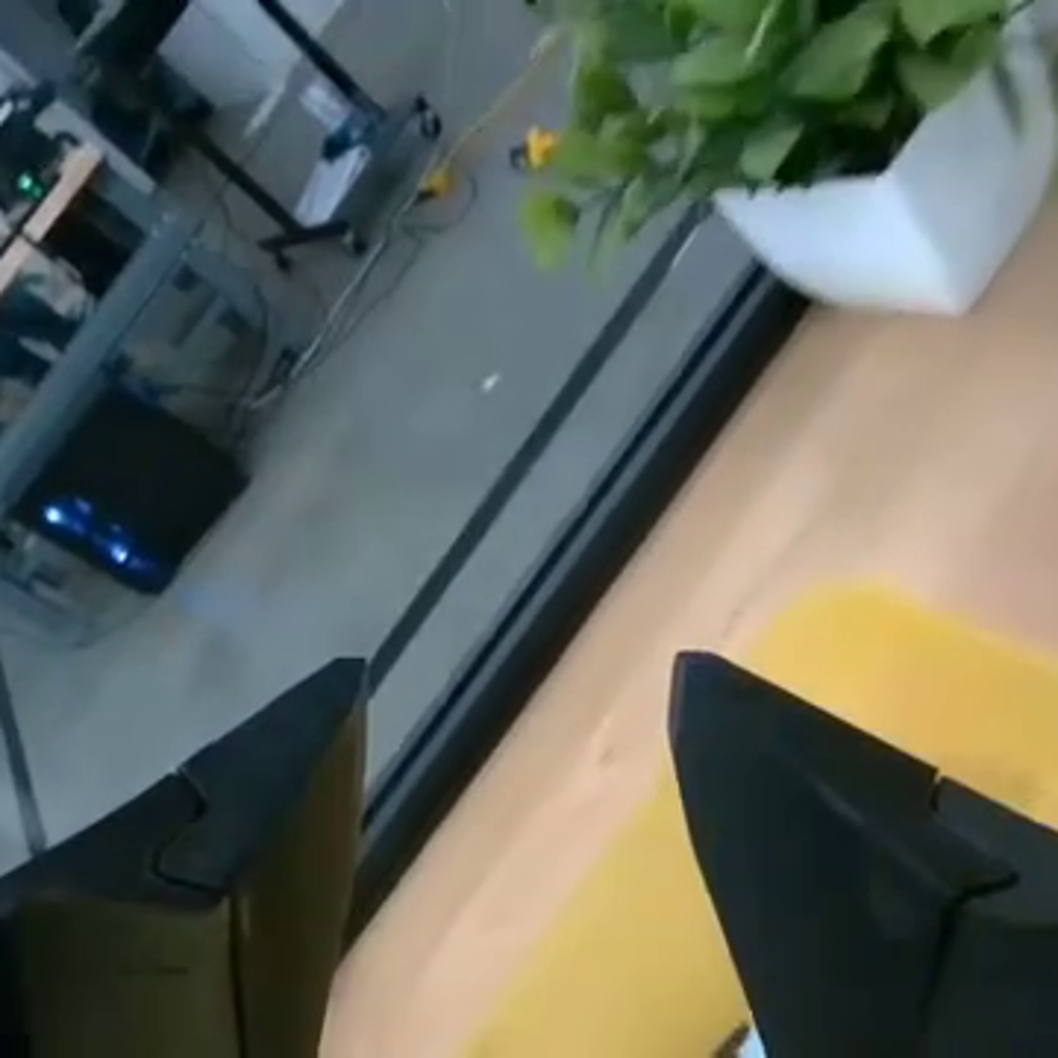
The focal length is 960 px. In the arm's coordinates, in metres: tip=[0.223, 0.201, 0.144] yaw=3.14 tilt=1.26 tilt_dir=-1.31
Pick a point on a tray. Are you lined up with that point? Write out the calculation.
Tray: pixel (930, 721)
Going straight down, the gripper lands: below the picture
Offset right in the picture ≈ 0.027 m
Offset up in the picture ≈ 0.061 m
Picture right, in the arm's axes = (cos(yaw), sin(yaw)) = (cos(3.14), sin(3.14)) = (-1.000, 0.002)
Picture up, in the arm's axes = (-sin(yaw), cos(yaw)) = (-0.002, -1.000)
Move = offset right · picture right + offset up · picture up = 0.027 · (-1.000, 0.002) + 0.061 · (-0.002, -1.000) = (-0.027, -0.061) m
Target = tip + move = (0.223, 0.201) + (-0.027, -0.061) = (0.196, 0.140) m
Length of the move = √((-0.027)² + (-0.061)²) = 0.067 m
Lined up (within 0.02 m)? 0.067 ≥ 0.02, so no
